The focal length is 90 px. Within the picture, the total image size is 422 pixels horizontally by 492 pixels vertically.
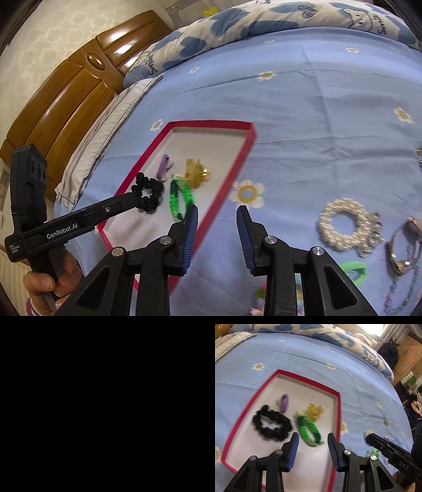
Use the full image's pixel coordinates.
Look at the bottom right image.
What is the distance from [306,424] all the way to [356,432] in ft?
0.513

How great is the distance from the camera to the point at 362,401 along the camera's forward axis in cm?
35.3

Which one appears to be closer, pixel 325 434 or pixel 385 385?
pixel 325 434

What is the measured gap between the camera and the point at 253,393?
7.60 inches

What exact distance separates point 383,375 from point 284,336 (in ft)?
3.594

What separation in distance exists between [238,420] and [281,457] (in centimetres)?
13.2

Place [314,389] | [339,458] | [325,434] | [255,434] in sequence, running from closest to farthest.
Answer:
1. [339,458]
2. [255,434]
3. [325,434]
4. [314,389]

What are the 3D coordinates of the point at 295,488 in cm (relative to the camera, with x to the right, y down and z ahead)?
(-4.1, 15.3, 11.6)

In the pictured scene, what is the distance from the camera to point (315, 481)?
13.9 cm

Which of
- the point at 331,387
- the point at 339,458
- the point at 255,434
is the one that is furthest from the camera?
the point at 331,387

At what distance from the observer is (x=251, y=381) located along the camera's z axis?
20.7 centimetres

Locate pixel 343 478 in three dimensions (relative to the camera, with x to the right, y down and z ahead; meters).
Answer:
(0.061, 0.164, 0.161)

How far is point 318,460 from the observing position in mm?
170

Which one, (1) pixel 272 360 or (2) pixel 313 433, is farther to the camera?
(1) pixel 272 360

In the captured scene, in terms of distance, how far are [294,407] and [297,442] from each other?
12.7cm

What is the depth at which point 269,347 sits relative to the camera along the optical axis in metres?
0.330

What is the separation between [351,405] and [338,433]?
0.150 m

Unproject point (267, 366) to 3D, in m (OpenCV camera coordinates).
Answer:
(-0.179, -0.151, 0.262)

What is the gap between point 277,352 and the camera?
0.330m

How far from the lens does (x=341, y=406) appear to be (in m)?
0.291

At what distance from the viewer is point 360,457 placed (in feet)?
0.238

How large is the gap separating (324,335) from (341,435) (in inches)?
30.05
